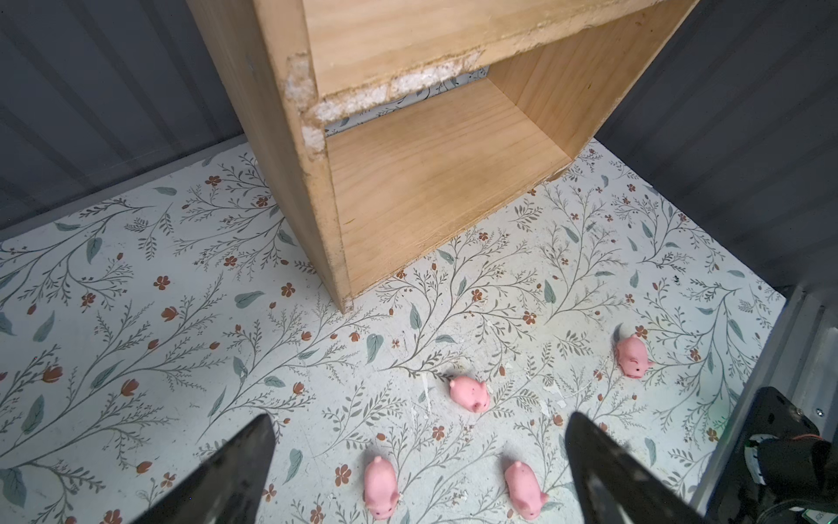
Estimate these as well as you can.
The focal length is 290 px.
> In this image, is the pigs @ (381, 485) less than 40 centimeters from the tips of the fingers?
yes
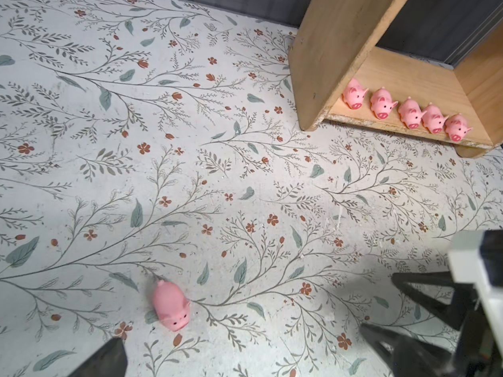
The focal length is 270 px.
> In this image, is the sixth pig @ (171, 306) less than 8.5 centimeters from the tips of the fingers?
no
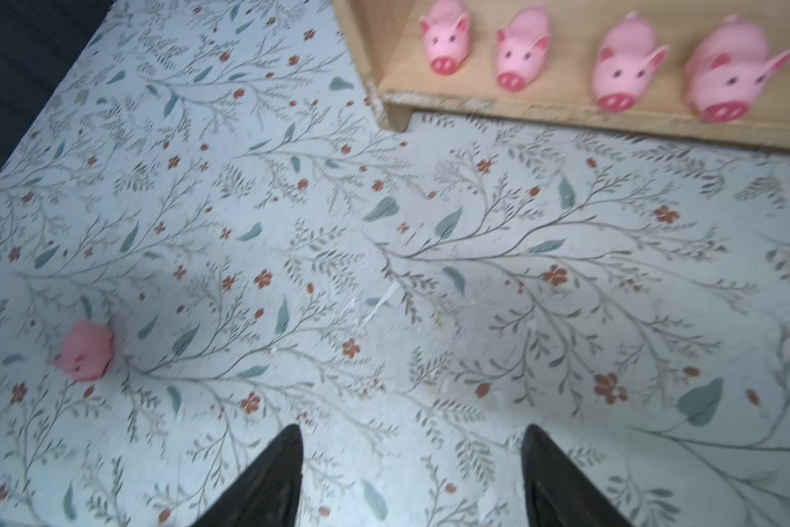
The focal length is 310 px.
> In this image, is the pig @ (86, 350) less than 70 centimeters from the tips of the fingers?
yes
